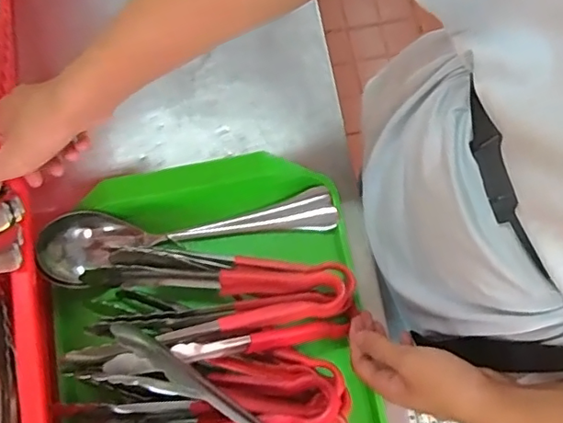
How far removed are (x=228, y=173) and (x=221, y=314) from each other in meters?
0.15

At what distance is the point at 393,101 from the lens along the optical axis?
480mm

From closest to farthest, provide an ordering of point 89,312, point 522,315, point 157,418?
point 522,315 → point 157,418 → point 89,312

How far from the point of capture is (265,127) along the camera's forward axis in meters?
0.61

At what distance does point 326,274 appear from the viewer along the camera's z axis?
19.73 inches

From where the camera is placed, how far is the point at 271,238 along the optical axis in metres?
0.56

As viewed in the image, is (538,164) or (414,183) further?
(414,183)

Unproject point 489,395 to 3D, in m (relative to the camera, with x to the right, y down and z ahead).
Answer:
(0.152, 0.134, 0.403)

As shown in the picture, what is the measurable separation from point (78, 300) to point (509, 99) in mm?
425

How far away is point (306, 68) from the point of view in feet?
2.02

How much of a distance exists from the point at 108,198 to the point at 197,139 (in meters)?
0.12

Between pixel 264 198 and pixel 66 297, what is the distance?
21.8 centimetres

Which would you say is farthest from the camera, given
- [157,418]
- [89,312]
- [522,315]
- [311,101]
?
[311,101]

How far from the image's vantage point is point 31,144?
0.41 meters

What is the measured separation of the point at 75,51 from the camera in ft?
2.18

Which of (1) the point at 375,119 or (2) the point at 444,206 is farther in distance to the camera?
(1) the point at 375,119

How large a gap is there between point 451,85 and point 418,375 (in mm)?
218

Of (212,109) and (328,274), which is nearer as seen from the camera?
(328,274)

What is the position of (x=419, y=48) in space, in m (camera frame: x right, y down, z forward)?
(0.113, -0.134, 0.454)

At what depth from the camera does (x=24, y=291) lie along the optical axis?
0.46 m

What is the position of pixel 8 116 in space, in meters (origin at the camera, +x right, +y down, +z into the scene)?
(-0.198, -0.069, 0.403)

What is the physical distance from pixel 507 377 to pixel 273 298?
20.3cm

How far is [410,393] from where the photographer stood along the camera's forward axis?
0.42 m
